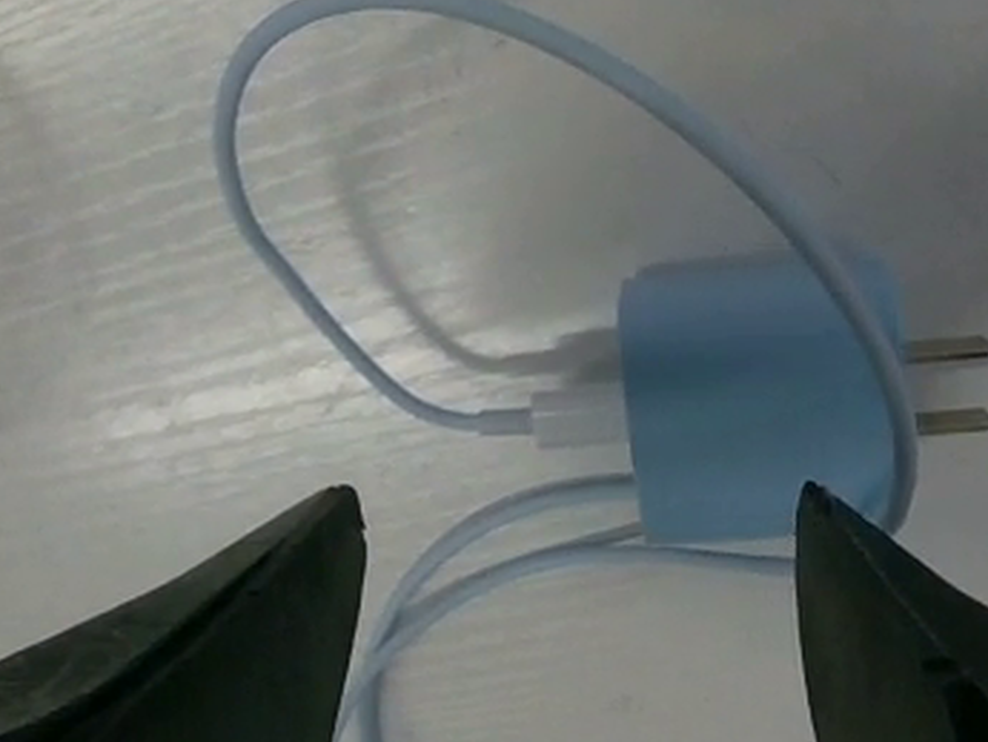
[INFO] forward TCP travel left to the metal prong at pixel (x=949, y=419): 3.8cm
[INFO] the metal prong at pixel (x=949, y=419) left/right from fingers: right by 6.3cm
